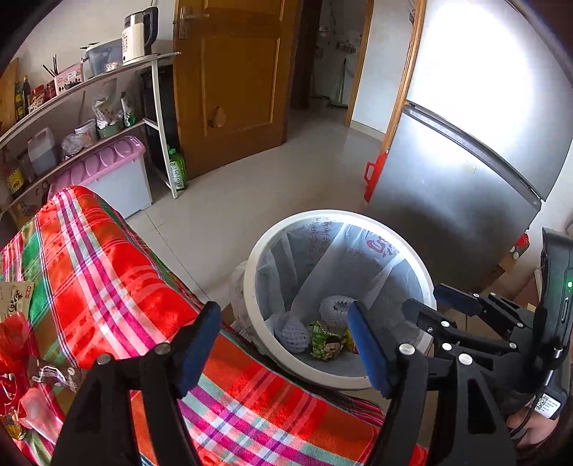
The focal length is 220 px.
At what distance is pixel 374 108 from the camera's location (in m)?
1.82

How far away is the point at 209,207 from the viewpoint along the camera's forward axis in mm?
1002

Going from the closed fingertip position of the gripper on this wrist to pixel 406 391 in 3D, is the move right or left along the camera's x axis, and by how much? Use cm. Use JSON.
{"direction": "right", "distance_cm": 3.8}

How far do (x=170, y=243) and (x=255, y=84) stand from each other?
3.233ft

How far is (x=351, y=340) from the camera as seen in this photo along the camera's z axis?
32.0 cm

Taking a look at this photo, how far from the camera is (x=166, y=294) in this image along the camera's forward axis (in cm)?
16.4

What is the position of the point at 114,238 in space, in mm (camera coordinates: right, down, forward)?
(-187, -9, 192)

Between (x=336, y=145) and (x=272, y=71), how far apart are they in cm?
86.0

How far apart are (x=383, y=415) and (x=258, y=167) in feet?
4.29

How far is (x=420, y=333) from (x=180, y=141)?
119.0 centimetres

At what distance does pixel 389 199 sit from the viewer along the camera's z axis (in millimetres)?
615

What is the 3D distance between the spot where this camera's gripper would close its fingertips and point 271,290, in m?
0.20

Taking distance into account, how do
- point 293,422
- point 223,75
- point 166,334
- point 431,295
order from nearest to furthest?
point 293,422 < point 166,334 < point 431,295 < point 223,75

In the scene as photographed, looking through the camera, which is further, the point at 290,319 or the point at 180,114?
the point at 180,114

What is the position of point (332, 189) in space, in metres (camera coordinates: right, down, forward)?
(0.282, -0.327, 1.216)

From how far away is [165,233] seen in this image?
86.3 centimetres

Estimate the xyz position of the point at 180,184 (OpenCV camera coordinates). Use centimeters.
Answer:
(-53.0, -32.0, 101.1)

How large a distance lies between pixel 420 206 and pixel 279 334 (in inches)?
20.64

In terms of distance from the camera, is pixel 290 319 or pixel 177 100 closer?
pixel 290 319

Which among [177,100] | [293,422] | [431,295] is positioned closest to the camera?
[293,422]

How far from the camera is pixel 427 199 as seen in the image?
20.30 inches

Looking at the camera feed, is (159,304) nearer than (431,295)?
Yes

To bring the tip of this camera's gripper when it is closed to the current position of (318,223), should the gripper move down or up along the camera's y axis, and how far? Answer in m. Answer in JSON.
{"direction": "up", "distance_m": 0.067}

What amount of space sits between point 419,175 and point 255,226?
0.68 meters

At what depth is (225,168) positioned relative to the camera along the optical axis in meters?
1.24

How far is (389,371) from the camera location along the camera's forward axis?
6.3 cm

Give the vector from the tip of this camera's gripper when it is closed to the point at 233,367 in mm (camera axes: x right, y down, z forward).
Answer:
(-34, 47, 0)
